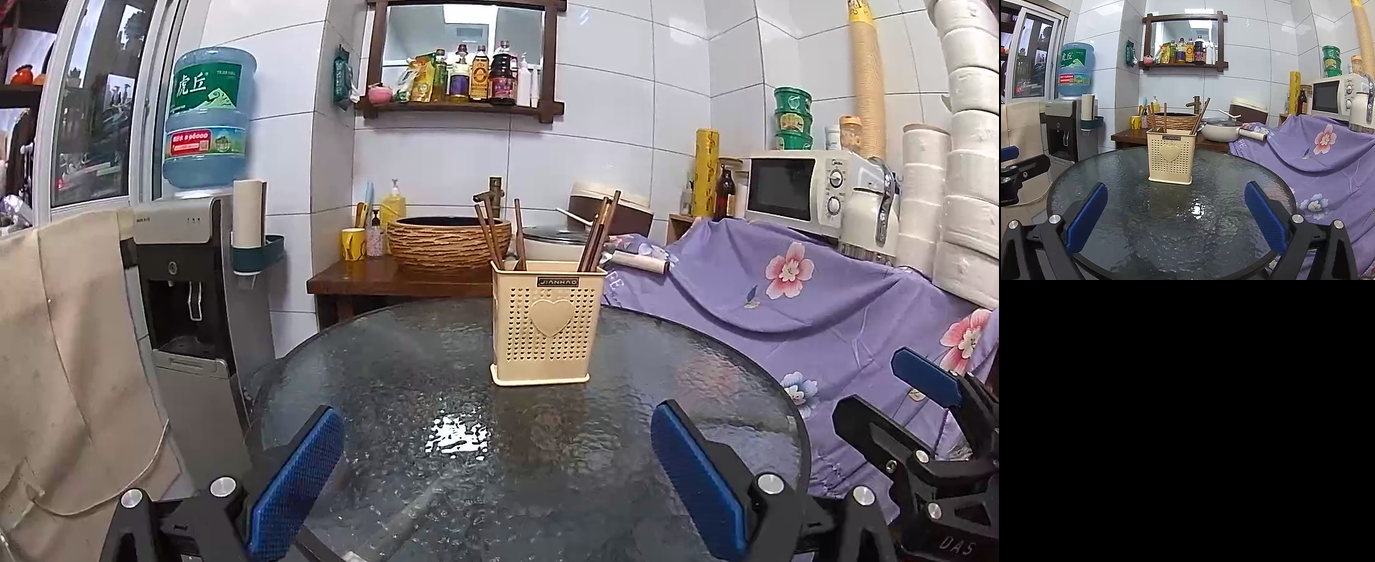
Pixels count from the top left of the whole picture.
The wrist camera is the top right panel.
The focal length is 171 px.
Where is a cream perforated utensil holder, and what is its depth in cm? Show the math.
Location: (1171, 156)
Endpoints: (1148, 155), (1192, 157)
Size in the image = sqrt((1192 - 1148)^2 + (157 - 155)^2) = 44 px
Physical size ≈ 13.1 cm
Depth = focal length * physical size / size in the image = 171 * 13.1 / 44 = 50.9 cm
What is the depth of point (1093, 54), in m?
1.133
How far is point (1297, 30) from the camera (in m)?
1.055
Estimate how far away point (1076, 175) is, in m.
0.498
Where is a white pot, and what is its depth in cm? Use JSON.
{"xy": [1220, 129], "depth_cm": 99.0}
